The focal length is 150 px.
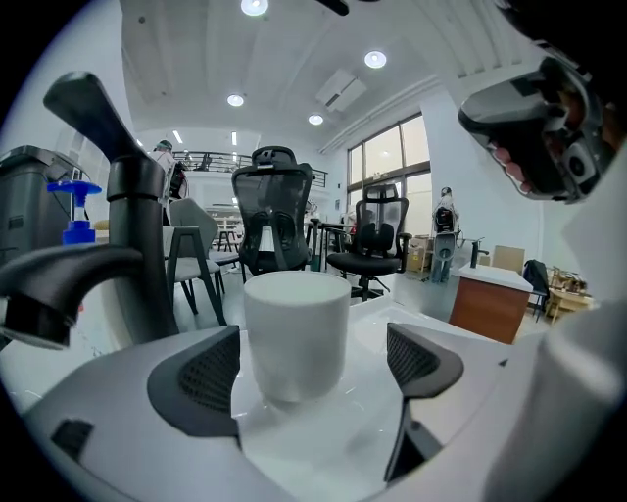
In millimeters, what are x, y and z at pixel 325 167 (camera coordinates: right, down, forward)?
(425, -3594, 5736)

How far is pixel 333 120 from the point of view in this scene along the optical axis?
417.8 centimetres

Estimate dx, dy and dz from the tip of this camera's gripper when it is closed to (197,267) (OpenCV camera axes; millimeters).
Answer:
(-537, 13, 449)

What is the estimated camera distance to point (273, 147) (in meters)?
0.755

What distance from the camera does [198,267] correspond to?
56.3cm

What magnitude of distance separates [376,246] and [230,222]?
5.252 meters

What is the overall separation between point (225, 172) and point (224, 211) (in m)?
1.387

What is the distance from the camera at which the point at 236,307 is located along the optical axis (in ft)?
3.514

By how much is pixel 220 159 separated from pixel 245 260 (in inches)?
226.52

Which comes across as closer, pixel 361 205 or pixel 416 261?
pixel 361 205

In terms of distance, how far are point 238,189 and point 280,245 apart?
1.463ft

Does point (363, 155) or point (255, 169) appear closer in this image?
point (255, 169)

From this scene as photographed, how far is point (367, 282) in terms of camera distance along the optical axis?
1131mm

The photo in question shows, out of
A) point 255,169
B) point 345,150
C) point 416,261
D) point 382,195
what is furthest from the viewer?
point 345,150

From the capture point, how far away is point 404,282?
1.919 metres

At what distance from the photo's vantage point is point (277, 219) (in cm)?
91.0

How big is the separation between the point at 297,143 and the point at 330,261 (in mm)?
6063

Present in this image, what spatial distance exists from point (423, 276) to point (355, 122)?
4.767m

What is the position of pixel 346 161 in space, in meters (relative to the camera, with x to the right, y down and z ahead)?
(1.183, -3.519, 5.137)

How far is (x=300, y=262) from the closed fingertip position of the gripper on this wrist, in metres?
0.840

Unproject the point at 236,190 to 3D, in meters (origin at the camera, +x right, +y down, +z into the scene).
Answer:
(-0.496, -0.388, 0.828)

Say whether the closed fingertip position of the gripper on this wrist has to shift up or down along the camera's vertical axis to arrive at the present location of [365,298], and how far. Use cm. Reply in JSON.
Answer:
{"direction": "down", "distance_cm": 31.2}

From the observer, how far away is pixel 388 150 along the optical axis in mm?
3744

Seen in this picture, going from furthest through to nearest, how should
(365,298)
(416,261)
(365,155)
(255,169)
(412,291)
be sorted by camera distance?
1. (365,155)
2. (416,261)
3. (412,291)
4. (365,298)
5. (255,169)

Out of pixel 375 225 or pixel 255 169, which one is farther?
pixel 375 225

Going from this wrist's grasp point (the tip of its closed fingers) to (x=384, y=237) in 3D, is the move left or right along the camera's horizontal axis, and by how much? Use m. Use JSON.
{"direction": "right", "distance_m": 0.604}

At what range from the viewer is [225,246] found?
2.322m
